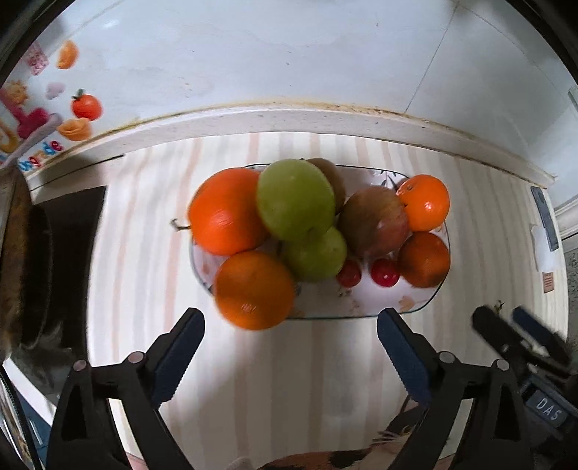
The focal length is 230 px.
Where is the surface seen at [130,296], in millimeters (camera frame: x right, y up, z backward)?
(-195, -74, -222)

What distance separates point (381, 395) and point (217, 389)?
18.1cm

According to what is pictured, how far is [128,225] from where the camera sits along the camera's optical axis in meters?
0.251

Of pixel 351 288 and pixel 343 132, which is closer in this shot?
pixel 351 288

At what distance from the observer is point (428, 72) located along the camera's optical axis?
0.590ft

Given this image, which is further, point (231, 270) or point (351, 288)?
point (351, 288)

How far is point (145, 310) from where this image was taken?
218mm

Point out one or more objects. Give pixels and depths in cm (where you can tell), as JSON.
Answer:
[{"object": "patterned oval glass plate", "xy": [415, 306]}, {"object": "striped worktop", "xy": [139, 253], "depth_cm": 24.0}]

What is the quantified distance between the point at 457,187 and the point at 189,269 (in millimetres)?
392

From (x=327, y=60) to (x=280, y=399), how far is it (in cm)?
36.6

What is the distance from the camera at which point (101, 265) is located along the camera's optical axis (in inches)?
9.19

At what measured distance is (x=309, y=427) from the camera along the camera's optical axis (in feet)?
0.591

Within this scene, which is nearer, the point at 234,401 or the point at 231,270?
the point at 231,270

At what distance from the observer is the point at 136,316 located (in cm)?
21.5

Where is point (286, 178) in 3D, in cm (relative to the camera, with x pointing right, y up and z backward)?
(-0.1, 3.6, -14.0)

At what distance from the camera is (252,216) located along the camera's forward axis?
0.177 meters

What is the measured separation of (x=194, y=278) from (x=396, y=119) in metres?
0.326

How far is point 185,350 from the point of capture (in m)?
0.086
